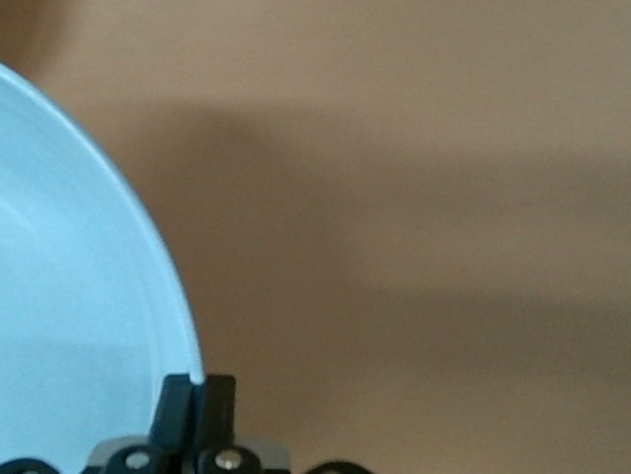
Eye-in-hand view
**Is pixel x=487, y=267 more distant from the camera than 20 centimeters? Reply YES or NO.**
YES

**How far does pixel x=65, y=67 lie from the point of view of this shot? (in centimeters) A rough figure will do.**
Around 32 centimeters

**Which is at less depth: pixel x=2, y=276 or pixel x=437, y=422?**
Pixel x=2, y=276

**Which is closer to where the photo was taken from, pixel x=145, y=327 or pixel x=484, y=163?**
Pixel x=145, y=327

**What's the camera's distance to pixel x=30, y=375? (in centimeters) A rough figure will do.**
Around 18 centimeters

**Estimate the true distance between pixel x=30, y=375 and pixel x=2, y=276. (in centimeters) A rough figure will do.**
Around 3 centimeters

